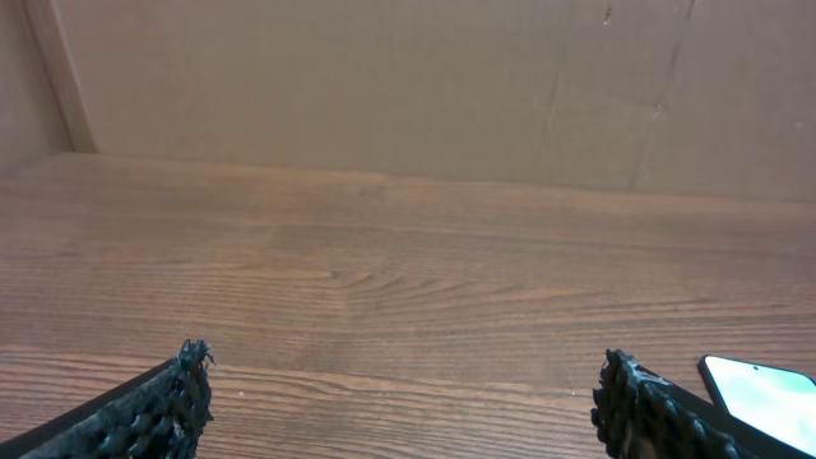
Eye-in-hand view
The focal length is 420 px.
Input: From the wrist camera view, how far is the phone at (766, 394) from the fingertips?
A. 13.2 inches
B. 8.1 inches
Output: A.
